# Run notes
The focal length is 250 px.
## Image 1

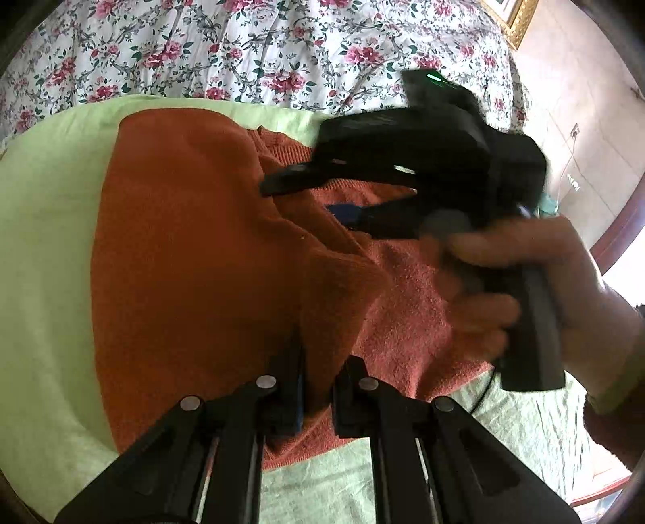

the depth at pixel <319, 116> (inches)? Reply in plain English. From the viewpoint of this photo, pixel <319, 116> is 12.5 inches away.
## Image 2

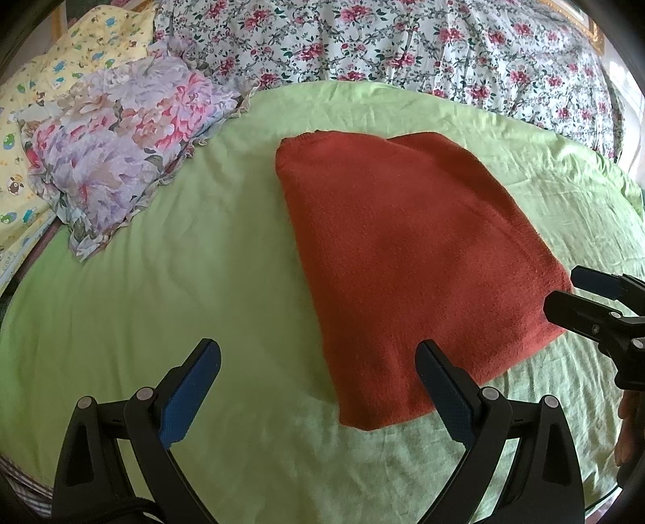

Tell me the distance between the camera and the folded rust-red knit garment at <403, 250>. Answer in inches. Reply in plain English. The camera sees the folded rust-red knit garment at <403, 250> at a depth of 7.2 inches.
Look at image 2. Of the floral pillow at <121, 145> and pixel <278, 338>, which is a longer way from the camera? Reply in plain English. Checking the floral pillow at <121, 145> against pixel <278, 338>, the farther from the camera turns out to be the floral pillow at <121, 145>.
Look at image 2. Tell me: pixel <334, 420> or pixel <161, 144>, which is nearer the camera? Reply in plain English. Comparing how far pixel <334, 420> and pixel <161, 144> are from the camera, the nearer is pixel <334, 420>.
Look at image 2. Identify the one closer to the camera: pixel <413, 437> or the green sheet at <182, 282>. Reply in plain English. Pixel <413, 437> and the green sheet at <182, 282> differ in depth, and the closer of them is pixel <413, 437>.
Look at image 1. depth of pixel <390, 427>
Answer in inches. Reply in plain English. Measured from the camera, pixel <390, 427> is 2.1 inches away.
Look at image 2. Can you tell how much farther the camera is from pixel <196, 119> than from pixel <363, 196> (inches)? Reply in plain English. The camera's distance to pixel <196, 119> is greater than its distance to pixel <363, 196> by 3.9 inches.
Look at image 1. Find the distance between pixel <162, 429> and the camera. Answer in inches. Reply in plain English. The photo places pixel <162, 429> at a depth of 1.9 inches.
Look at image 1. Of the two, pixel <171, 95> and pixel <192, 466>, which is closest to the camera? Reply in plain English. Of pixel <171, 95> and pixel <192, 466>, the lower depth value goes to pixel <192, 466>.
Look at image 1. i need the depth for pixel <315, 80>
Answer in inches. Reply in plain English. The range from the camera to pixel <315, 80> is 10.8 inches.
